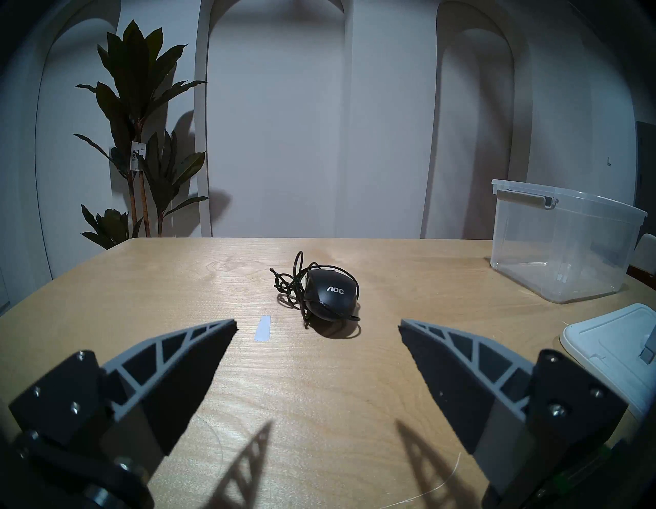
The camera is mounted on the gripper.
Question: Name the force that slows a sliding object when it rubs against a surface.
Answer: Friction is the force that slows a sliding object.

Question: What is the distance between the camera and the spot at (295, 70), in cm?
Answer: 131.8 cm.

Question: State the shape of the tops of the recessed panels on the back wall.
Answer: Rounded arches

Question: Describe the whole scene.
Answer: A light wooden table holds a small black device with a bundled cable, and a clear plastic bin sits on the right near a pale lid. Two dark gripper fingers reach in from the lower corners. Behind the table are a leafy plant and a white wall with arched panels.

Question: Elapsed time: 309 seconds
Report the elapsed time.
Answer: 309 seconds

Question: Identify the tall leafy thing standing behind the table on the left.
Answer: It is a potted-style houseplant with long, dark green leaves.

